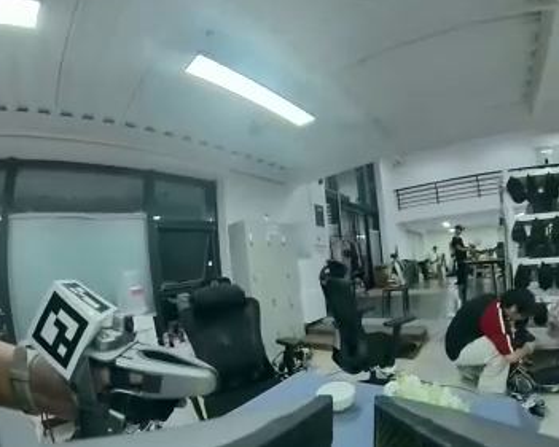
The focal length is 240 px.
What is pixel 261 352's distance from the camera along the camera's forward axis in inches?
57.70

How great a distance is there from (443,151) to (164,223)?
541.3 centimetres

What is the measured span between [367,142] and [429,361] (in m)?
2.948

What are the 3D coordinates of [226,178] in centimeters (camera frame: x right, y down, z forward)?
(-75.6, -64.1, 364.7)

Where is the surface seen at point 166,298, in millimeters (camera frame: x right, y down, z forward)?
(-1468, 875, 2994)

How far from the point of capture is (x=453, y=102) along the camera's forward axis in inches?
87.85

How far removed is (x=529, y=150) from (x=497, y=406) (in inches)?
214.66

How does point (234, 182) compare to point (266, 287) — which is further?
point (234, 182)

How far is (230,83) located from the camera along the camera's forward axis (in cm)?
175.7

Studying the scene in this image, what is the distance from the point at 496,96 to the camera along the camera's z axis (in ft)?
6.309

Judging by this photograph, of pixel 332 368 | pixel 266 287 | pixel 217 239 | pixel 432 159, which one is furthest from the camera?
pixel 432 159

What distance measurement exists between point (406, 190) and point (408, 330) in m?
3.593

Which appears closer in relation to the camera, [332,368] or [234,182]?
[332,368]

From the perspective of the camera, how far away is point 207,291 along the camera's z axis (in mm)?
1533

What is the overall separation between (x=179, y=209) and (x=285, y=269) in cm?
168.1

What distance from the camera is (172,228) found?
10.677 ft

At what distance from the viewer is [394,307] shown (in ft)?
11.146

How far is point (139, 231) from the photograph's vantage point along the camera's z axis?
2.943 m

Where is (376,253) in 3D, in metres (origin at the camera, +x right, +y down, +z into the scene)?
(2.164, 0.635, 5.094)

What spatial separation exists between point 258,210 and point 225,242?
0.730m

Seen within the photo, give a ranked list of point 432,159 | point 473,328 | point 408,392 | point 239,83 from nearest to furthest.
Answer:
point 408,392 < point 473,328 < point 239,83 < point 432,159

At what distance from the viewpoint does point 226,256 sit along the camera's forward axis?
137.48 inches

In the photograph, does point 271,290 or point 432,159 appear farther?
point 432,159
